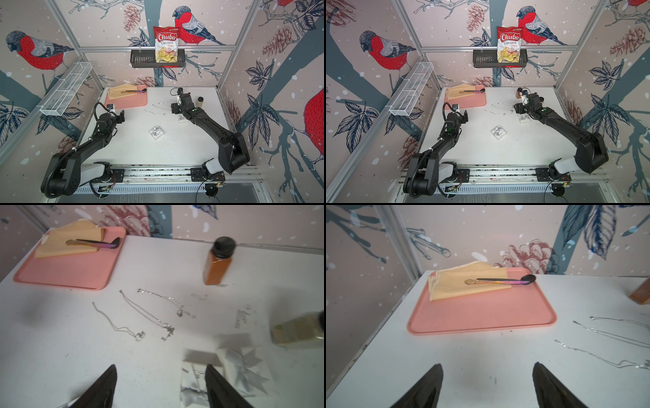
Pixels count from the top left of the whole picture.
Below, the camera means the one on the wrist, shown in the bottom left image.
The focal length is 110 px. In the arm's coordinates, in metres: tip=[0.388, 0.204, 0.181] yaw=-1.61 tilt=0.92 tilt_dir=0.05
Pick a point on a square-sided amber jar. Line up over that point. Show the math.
Square-sided amber jar: at (217, 270)
Where the gripper would land: (170, 367)
Gap right in the picture ≈ 0.111 m
Gap up in the picture ≈ 0.182 m
Picture right, in the arm's axes = (cos(yaw), sin(yaw)) = (cos(-1.61), sin(-1.61)) = (-0.039, -0.999)
Picture up, in the arm's axes = (-sin(yaw), cos(yaw)) = (0.999, -0.039)
Move = gap right × picture right + gap up × picture up = 0.111 × (-0.039, -0.999) + 0.182 × (0.999, -0.039) = (0.177, -0.118) m
New position = tip + move = (0.388, 0.204) + (0.177, -0.118) = (0.565, 0.086) m
Distance to move = √(0.177² + (-0.118)²) = 0.213 m
Lined up before moving (within 0.02 m)? 0.213 ≥ 0.02, so no
